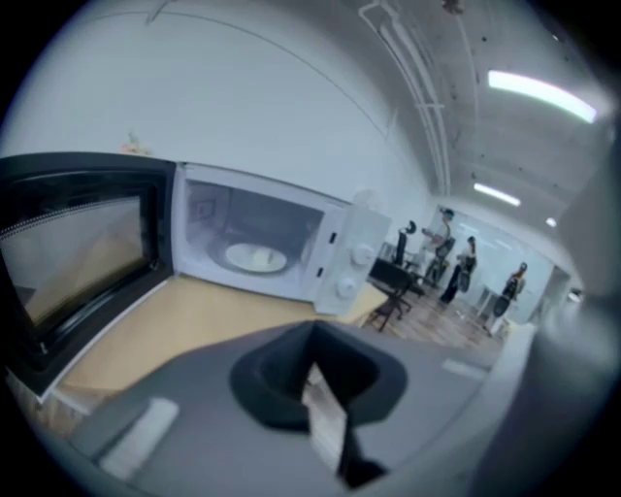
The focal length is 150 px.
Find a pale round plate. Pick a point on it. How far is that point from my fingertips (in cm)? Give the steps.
Where the fingertips would meet: at (322, 315), depth ≈ 11.0 cm
Pale round plate: at (257, 257), depth ≈ 33.7 cm
Forward = object depth − fingertip depth = 33.7 − 11.0 = 22.7 cm
Right of the fingertips ≈ -13.9 cm
Down from the fingertips ≈ -3.0 cm
Total distance = √(forward² + right² + down²) = √(22.7² + (-13.9)² + (-3.0)²) = 26.8 cm
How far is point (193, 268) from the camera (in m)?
0.27
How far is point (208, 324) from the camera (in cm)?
20.2
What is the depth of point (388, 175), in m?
1.84
